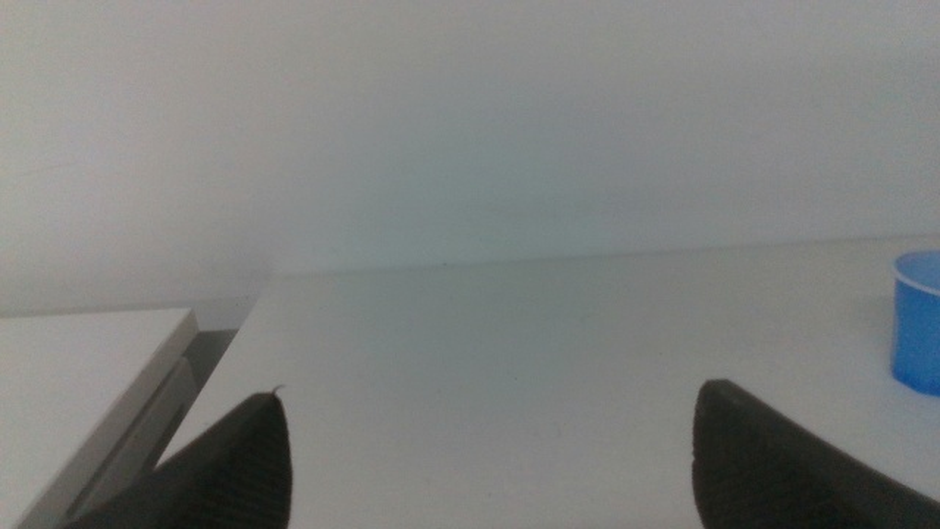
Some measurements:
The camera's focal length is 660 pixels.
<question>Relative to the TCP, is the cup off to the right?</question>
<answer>Yes.</answer>
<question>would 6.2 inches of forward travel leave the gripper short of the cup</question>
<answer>Yes.</answer>
